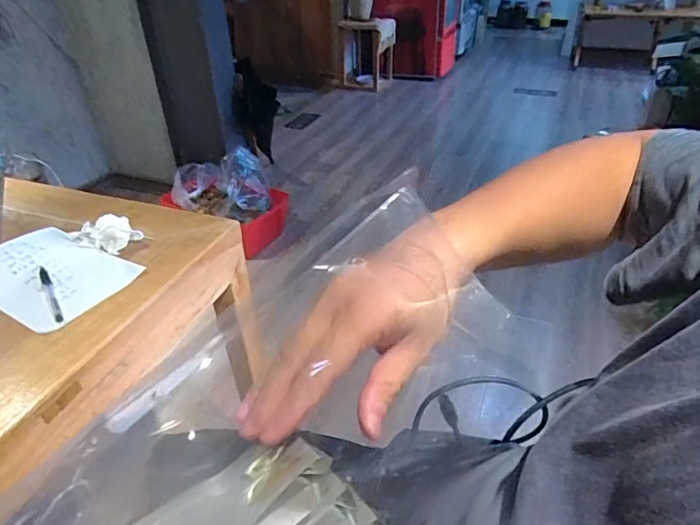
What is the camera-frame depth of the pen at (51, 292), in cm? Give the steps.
Edges: (41, 266), (59, 323)
Real size across the line of sight ~ 7.7 cm
Size in pixels = sqrt((59 - 41)**2 + (323 - 266)**2) = 60 px
Focal length ~ 500 px
Distance = focal length * real size / size in pixels = 500 * 7.7 / 60 = 64.2 cm
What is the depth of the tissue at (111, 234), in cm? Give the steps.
Edges: (69, 234), (144, 234)
Real size across the line of sight ~ 11.3 cm
Size in pixels = 144 - 69 = 75 px
Distance = focal length * real size / size in pixels = 500 * 11.3 / 75 = 75.3 cm
